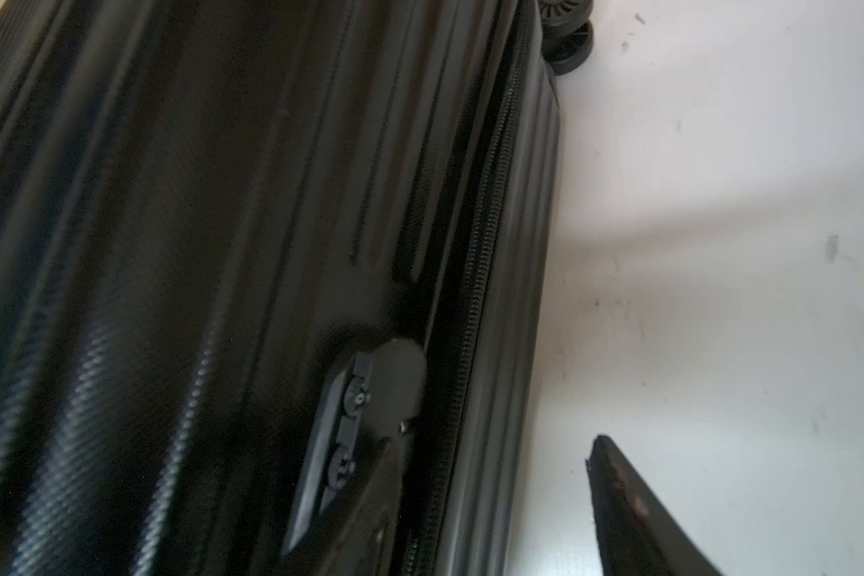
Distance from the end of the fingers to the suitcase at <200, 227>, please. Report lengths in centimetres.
8.6

